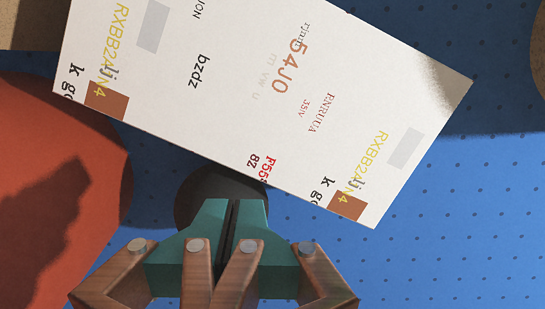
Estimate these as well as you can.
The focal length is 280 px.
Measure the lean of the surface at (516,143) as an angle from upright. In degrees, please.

90°

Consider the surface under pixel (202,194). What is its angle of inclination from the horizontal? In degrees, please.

48°

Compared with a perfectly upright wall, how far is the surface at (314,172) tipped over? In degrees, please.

90°

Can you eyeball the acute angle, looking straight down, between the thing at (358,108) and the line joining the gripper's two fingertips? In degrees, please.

24°

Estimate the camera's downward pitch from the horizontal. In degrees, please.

71°

